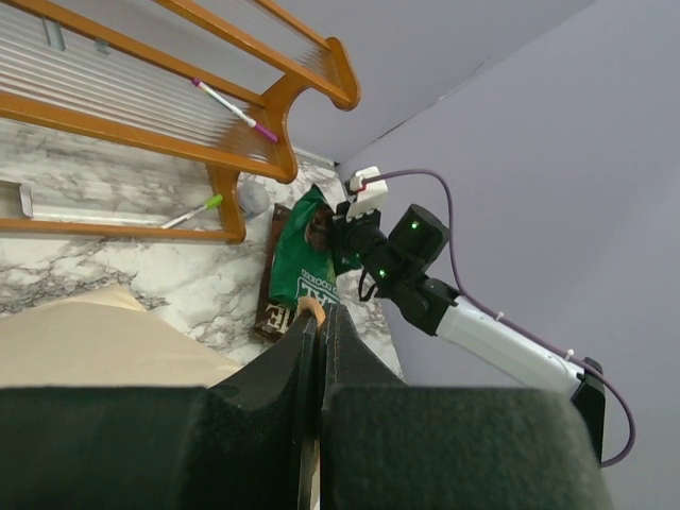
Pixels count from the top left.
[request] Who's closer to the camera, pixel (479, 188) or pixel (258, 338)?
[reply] Should be pixel (258, 338).
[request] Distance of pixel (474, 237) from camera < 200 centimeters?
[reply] yes
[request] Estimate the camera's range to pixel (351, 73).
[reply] It's 55.5 centimeters away.
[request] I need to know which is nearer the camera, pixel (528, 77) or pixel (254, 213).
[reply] Pixel (254, 213) is nearer the lens.
